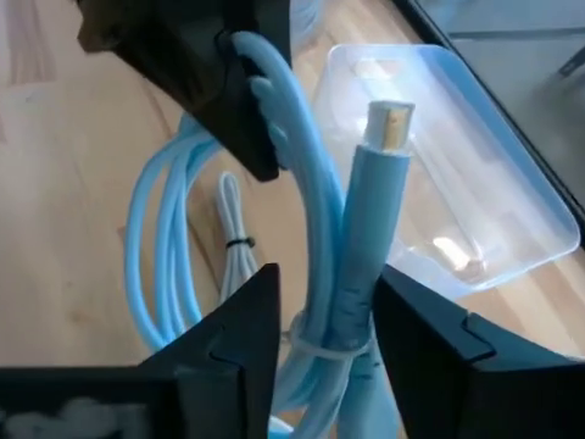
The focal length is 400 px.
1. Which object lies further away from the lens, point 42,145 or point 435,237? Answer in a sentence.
I'd go with point 435,237.
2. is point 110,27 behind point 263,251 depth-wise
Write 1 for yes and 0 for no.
0
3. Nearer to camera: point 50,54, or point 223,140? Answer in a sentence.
Pretty sure it's point 223,140.
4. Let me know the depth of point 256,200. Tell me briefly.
Roughly 297 mm from the viewpoint.
